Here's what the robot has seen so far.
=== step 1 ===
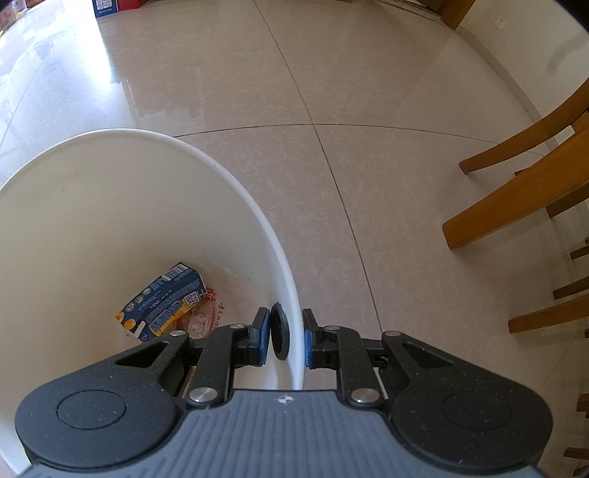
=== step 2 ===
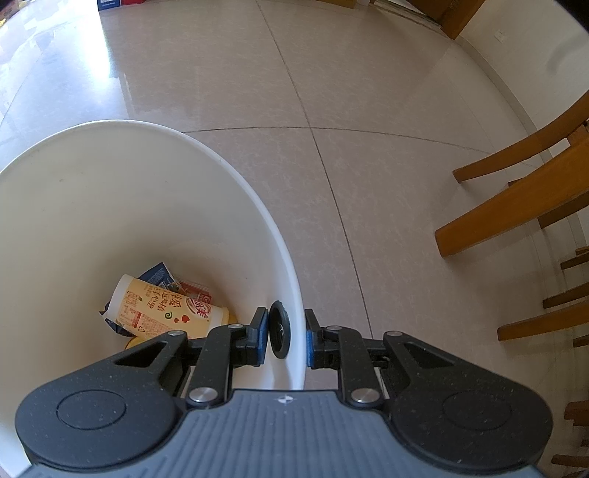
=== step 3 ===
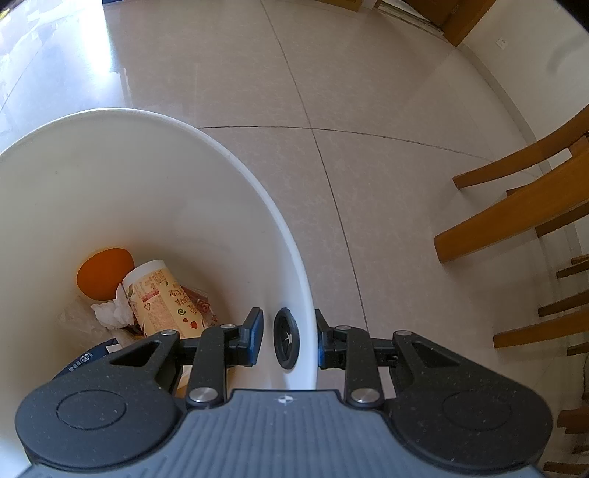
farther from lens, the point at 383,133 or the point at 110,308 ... The point at 383,133
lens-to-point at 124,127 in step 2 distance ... 13.0 cm
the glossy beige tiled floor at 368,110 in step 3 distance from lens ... 56.9 cm
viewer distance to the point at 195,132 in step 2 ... 43.6 cm
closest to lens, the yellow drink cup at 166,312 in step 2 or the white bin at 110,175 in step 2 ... The white bin
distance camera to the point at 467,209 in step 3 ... 56.6 cm
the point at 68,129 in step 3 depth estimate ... 10.7 cm
